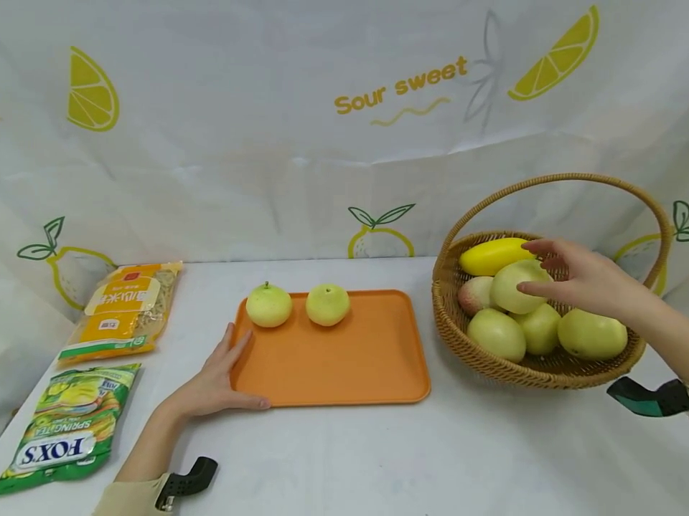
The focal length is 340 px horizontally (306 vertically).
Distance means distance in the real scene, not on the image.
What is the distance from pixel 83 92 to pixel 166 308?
1.232 ft

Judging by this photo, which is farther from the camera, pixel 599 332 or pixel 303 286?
pixel 303 286

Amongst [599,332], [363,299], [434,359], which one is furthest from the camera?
[363,299]

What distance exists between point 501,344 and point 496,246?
0.615 feet

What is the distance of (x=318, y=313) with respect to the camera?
52.5 cm

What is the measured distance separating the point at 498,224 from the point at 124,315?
0.69 metres

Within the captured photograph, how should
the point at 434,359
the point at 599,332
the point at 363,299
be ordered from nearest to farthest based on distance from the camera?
the point at 599,332 < the point at 434,359 < the point at 363,299

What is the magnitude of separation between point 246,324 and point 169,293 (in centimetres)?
17.2

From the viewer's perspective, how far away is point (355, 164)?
19.77 inches

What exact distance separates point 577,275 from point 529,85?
30.9 cm

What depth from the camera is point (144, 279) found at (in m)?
0.61

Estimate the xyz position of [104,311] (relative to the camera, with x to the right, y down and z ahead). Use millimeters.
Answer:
(-406, 101, 558)

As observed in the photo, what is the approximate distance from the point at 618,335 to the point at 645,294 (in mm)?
139

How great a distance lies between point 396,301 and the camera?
595 millimetres

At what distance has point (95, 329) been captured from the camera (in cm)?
53.4

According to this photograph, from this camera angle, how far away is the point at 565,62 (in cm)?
45.9

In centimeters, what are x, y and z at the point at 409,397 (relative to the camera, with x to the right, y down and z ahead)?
(9.1, 21.7, 47.1)

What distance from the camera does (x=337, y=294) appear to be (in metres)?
0.52

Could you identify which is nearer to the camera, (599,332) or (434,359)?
(599,332)

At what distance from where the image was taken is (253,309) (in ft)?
1.72

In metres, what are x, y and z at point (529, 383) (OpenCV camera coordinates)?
(0.213, 0.161, 0.393)

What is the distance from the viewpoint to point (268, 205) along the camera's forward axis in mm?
587

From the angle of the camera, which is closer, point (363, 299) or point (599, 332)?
point (599, 332)
